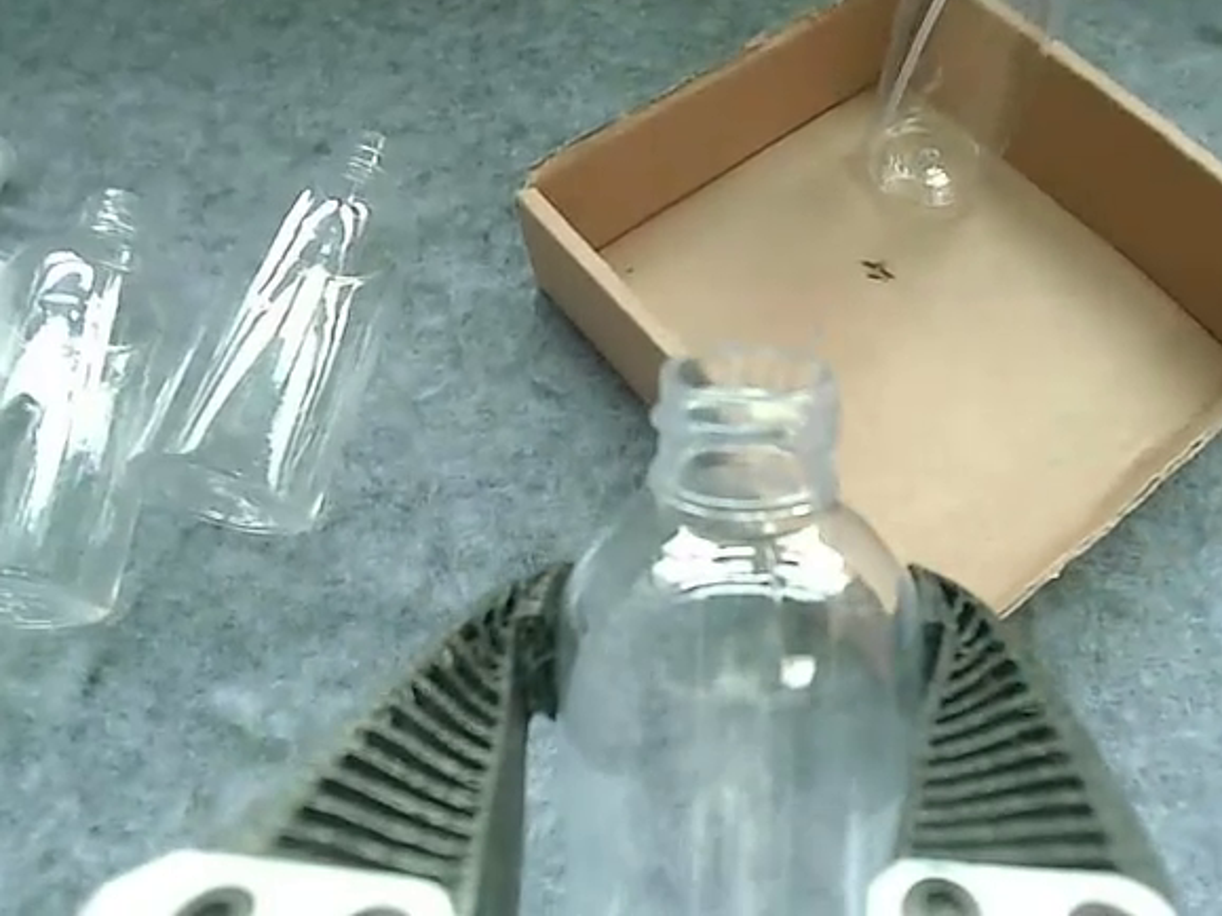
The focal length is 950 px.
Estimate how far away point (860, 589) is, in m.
0.114
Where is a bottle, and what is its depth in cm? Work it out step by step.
Pixel: (739, 632)
Edge pixels: (560, 632), (917, 632)
Size in pixels = 917 - 560 = 357 px
Real size: about 4.3 cm
Depth = focal length * real size / size in pixels = 950 * 4.3 / 357 = 11.4 cm
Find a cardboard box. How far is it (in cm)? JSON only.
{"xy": [1043, 351], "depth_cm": 27.1}
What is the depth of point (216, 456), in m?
0.247
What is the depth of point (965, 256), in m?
0.286
